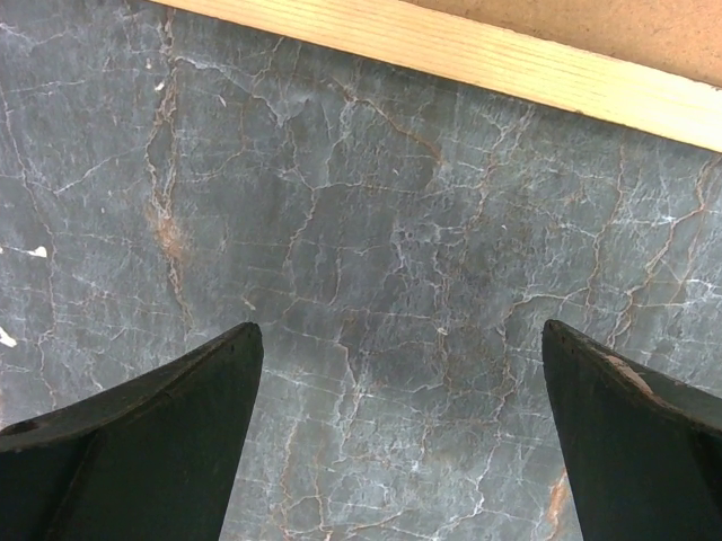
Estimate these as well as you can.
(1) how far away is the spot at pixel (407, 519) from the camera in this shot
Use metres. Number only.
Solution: 0.204
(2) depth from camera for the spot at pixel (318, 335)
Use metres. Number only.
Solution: 0.183
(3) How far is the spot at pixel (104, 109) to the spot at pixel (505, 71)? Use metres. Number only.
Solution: 0.133
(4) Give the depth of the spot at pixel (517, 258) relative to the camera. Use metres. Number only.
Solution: 0.156
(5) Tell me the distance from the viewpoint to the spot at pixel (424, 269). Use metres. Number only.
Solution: 0.165
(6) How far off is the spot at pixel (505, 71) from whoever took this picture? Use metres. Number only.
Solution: 0.129
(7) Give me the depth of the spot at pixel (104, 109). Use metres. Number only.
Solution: 0.172
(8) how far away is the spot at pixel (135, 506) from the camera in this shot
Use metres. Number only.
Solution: 0.083
